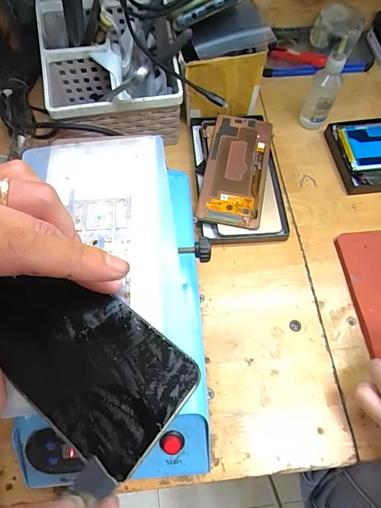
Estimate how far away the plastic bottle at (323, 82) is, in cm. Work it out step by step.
Edges: (345, 36), (310, 129)
Physical span ≈ 12.1 cm
Span in pixels = √((345 - 310)² + (129 - 36)²) = 99 px
Focal length ≈ 330 px
Distance = focal length · physical span / span in pixels = 330 · 12.1 / 99 = 40.3 cm
